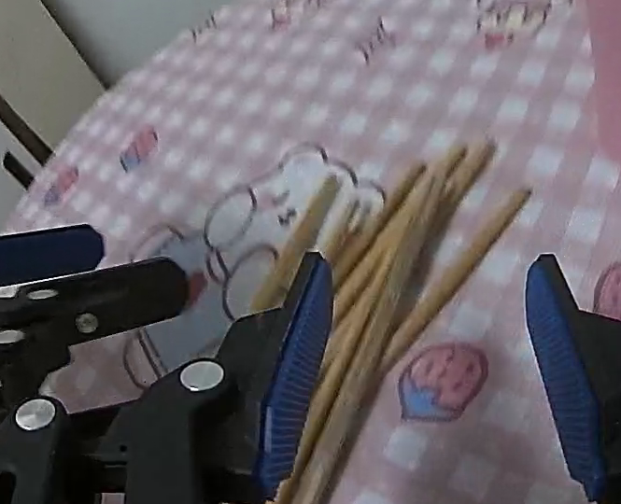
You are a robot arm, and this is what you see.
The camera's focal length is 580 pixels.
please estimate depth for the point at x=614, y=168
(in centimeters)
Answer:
19.4
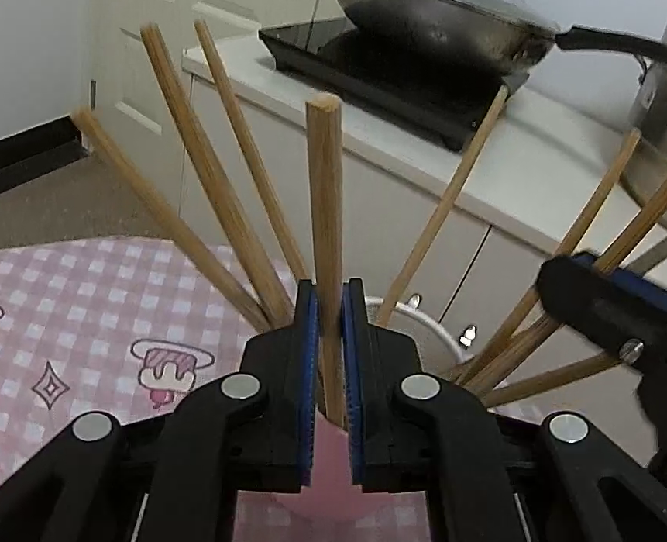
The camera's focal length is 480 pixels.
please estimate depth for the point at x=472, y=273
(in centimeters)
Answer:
45.4
